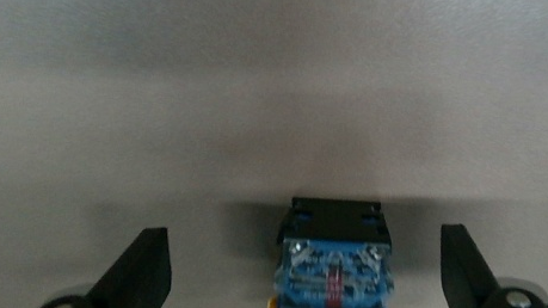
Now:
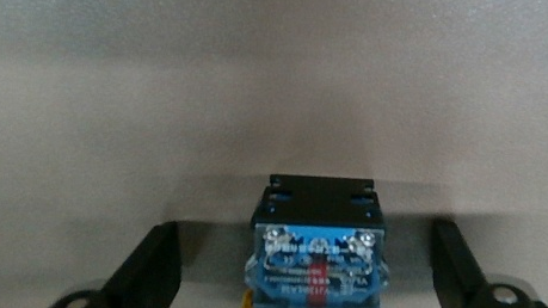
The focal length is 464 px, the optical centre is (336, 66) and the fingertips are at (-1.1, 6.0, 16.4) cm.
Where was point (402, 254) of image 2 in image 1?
[403, 235]
